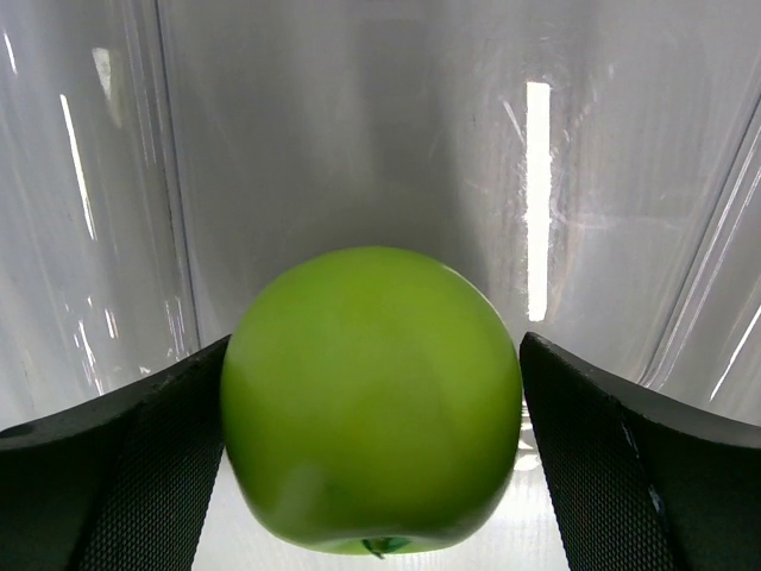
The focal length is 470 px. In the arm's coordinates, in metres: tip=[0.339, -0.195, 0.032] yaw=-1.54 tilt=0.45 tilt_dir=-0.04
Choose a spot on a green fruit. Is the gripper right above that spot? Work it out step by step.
Green fruit: pixel (371, 374)
Going straight down, the gripper lands at: (376, 336)
Error right in the picture ≈ -0.002 m
Error up in the picture ≈ 0.019 m (measured parallel to the ground, though from here the point appears below the landing spot)
Picture right, in the arm's axes = (cos(yaw), sin(yaw)) = (cos(-1.54), sin(-1.54)) = (0.031, -1.000)
Picture up, in the arm's axes = (-sin(yaw), cos(yaw)) = (1.000, 0.031)
Move = error right × picture right + error up × picture up = -0.002 × (0.031, -1.000) + 0.019 × (1.000, 0.031) = (0.019, 0.003) m
Target = tip + move = (0.339, -0.195) + (0.019, 0.003) = (0.358, -0.192) m
Length of the move = √(0.019² + 0.003²) = 0.019 m
Lined up (within 0.02 m)? 0.019 < 0.02, so yes
